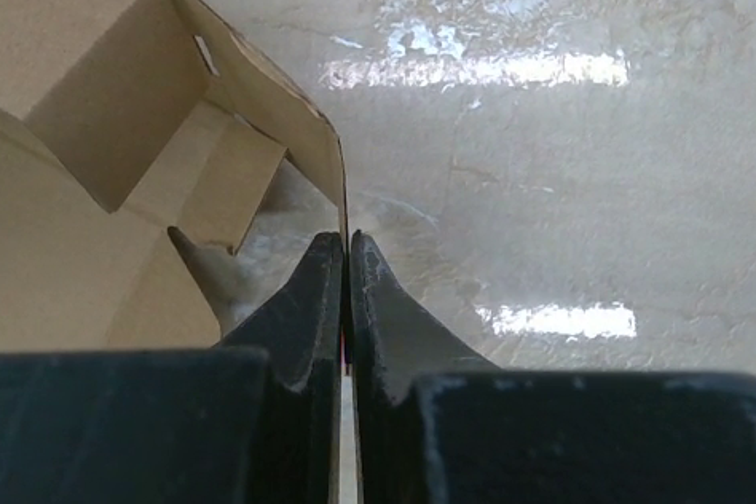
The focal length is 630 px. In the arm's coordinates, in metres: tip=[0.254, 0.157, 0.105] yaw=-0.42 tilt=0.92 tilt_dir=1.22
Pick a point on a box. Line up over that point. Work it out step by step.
Box: pixel (43, 106)
Going straight down, the gripper lands at: (372, 227)
Error right in the image ≈ -0.065 m
Error up in the image ≈ 0.033 m
Image right, in the arm's axes = (cos(yaw), sin(yaw)) = (cos(-0.42), sin(-0.42)) = (0.913, -0.408)
Image up, in the arm's axes = (-sin(yaw), cos(yaw)) = (0.408, 0.913)
Move = error right * image right + error up * image up = -0.065 * (0.913, -0.408) + 0.033 * (0.408, 0.913) = (-0.046, 0.057) m
Goal = tip + move = (0.254, 0.157) + (-0.046, 0.057) = (0.208, 0.214) m
Distance to move = sqrt((-0.046)^2 + 0.057^2) = 0.073 m
Lined up before the move (within 0.02 m)? 0.073 >= 0.02, so no
